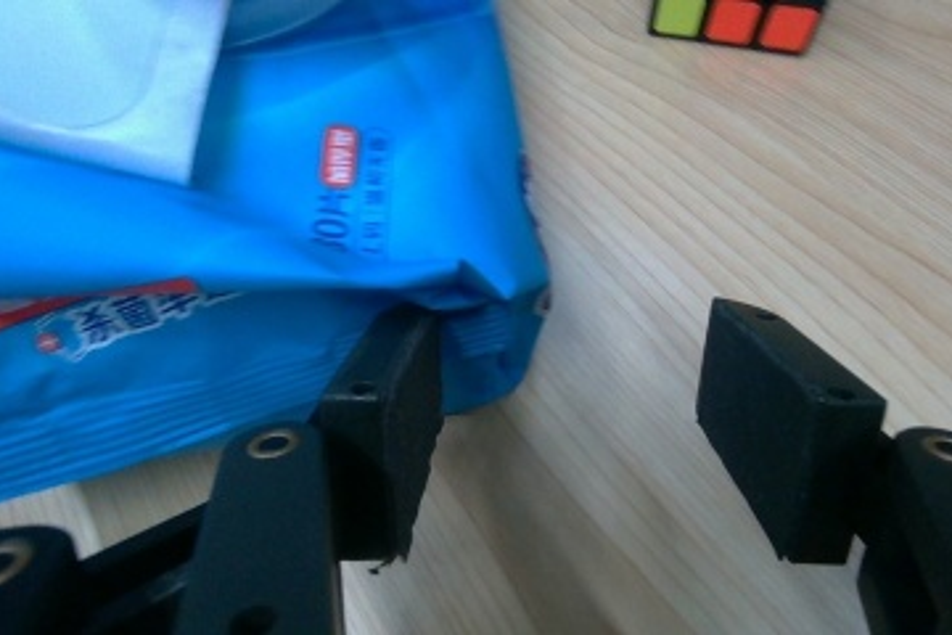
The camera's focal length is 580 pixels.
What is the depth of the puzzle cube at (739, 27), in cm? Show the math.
Real span ~ 5.4 cm
Endpoints: (649, 27), (815, 27)
Span in the image = 815 - 649 = 166 px
Distance from the camera = focal length * real span / span in the image = 580 * 5.4 / 166 = 18.9 cm
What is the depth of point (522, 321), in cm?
10.9
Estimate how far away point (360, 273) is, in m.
0.090
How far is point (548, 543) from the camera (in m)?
0.119
